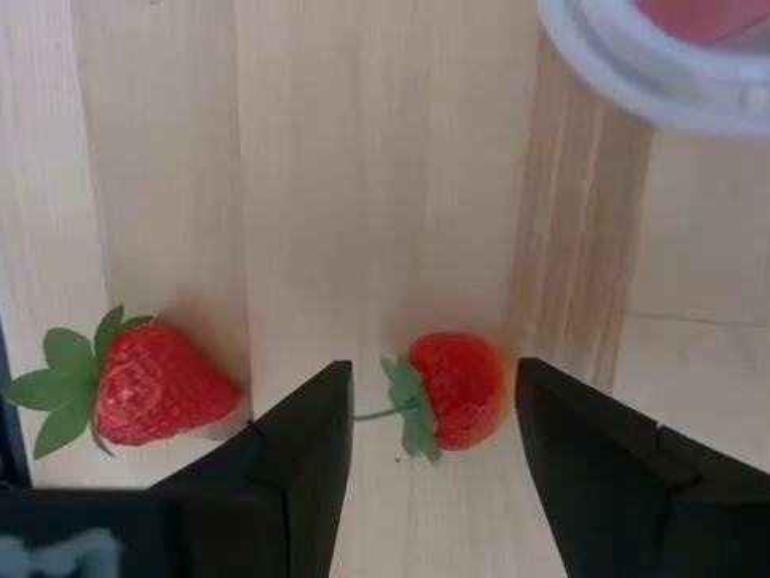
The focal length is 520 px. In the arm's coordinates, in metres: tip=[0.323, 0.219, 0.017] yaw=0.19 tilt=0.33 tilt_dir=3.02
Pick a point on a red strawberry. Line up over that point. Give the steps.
Red strawberry: pixel (166, 394)
Where the gripper would land: (442, 367)
Gap right in the picture: about -0.065 m
Gap up in the picture: about -0.011 m
Picture right, in the arm's axes = (cos(yaw), sin(yaw)) = (cos(0.19), sin(0.19)) = (0.982, 0.189)
Picture up, in the arm's axes = (-sin(yaw), cos(yaw)) = (-0.189, 0.982)
Move = gap right * picture right + gap up * picture up = -0.065 * (0.982, 0.189) + (-0.011) * (-0.189, 0.982) = (-0.062, -0.023) m
New position = tip + move = (0.323, 0.219) + (-0.062, -0.023) = (0.261, 0.196) m
Length of the move = sqrt((-0.062)^2 + (-0.023)^2) = 0.066 m
Lined up already (within 0.02 m)? 0.066 >= 0.02, so no
